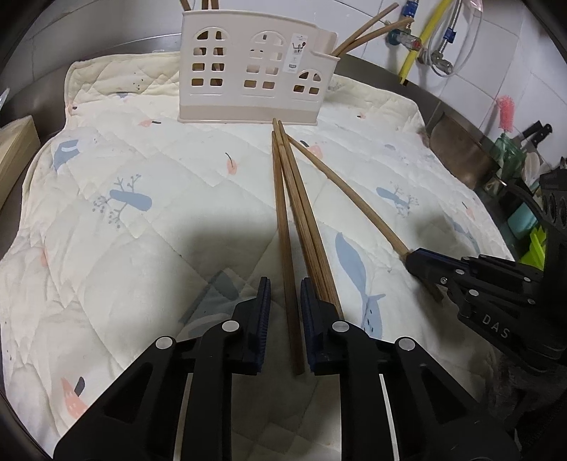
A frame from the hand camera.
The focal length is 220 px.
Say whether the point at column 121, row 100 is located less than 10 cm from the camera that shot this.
No.
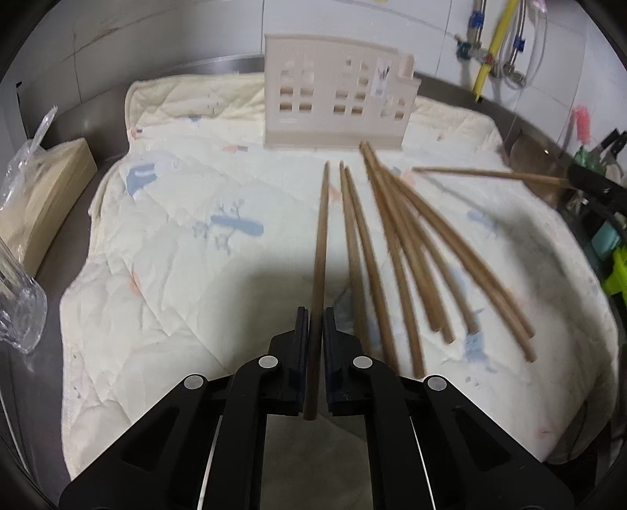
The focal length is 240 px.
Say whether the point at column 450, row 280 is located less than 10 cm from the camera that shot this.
No.
